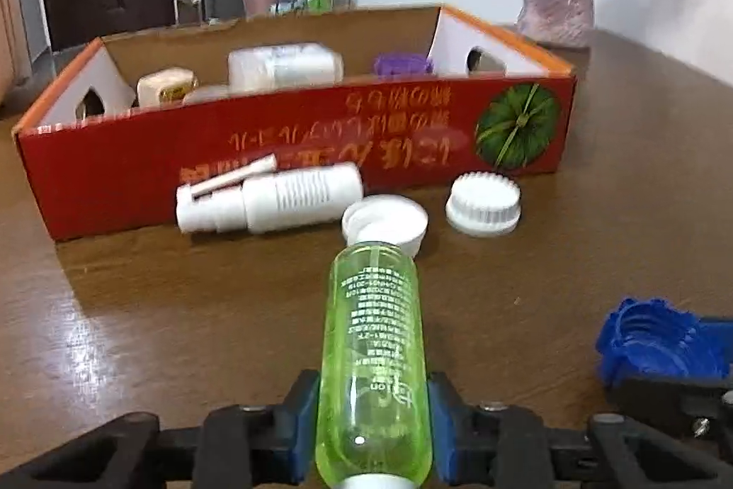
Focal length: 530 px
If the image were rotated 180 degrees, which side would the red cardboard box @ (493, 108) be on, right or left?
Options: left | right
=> left
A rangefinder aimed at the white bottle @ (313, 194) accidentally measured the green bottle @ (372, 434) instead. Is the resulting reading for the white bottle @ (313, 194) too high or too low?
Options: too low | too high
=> too low
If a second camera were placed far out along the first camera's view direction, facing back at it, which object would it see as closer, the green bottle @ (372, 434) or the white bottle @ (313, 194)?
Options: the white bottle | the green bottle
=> the white bottle
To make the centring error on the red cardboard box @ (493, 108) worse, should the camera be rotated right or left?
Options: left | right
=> left
